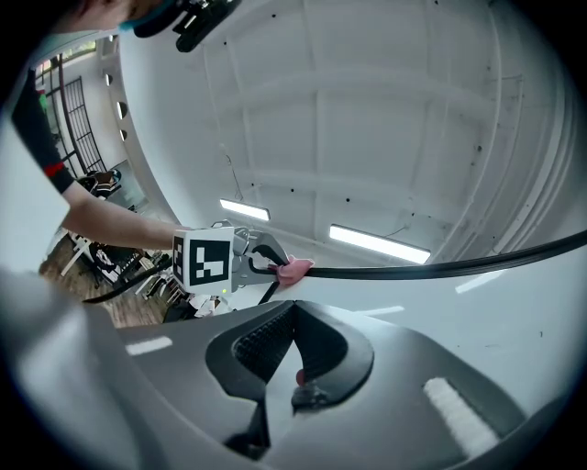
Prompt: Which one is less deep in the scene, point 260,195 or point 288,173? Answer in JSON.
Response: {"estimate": "point 288,173"}

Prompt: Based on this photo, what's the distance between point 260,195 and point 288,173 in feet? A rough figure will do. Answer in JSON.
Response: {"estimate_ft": 3}

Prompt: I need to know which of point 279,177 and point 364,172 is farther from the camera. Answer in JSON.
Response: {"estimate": "point 279,177"}

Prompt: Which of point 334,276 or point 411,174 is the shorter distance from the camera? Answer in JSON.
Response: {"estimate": "point 334,276"}

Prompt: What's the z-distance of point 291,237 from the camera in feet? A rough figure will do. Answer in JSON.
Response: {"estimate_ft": 11}

